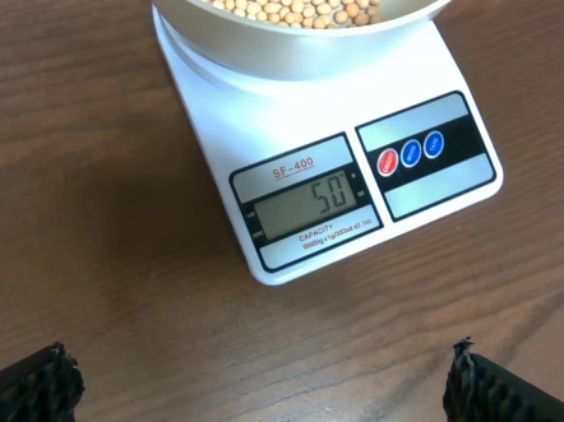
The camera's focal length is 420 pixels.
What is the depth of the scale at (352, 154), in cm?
23.8
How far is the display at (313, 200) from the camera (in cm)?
22.5
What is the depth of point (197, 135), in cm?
21.6
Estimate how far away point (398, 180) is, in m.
0.222
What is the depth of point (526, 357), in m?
0.224
